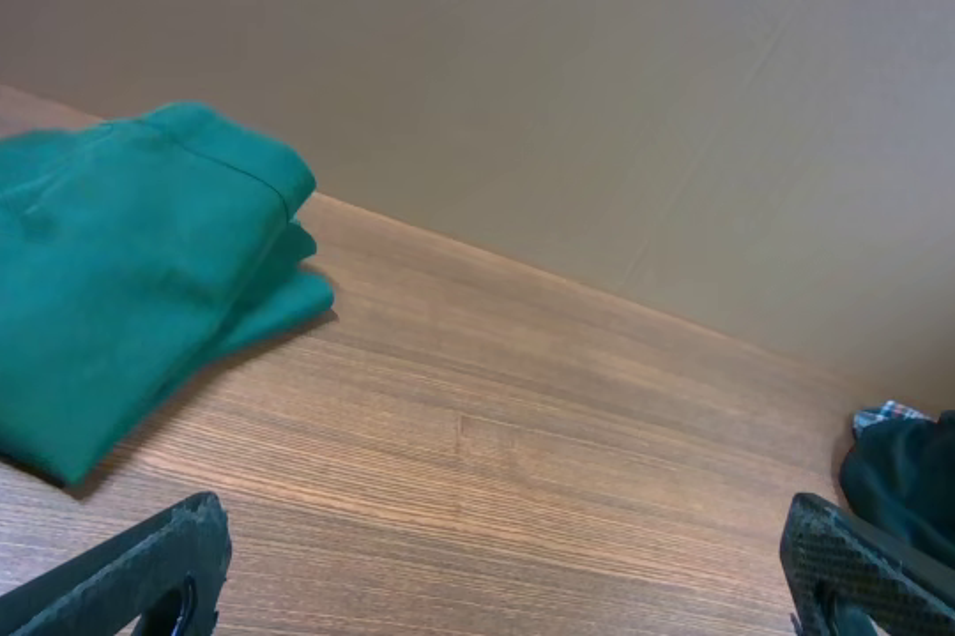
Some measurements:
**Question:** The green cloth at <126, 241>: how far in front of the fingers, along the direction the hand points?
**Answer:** Around 8.5 inches to go.

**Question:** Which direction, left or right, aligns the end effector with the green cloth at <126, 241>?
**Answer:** Left for the green cloth at <126, 241>.

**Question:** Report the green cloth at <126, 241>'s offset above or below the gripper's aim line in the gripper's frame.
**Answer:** The gripper should go 0.9 inches down.

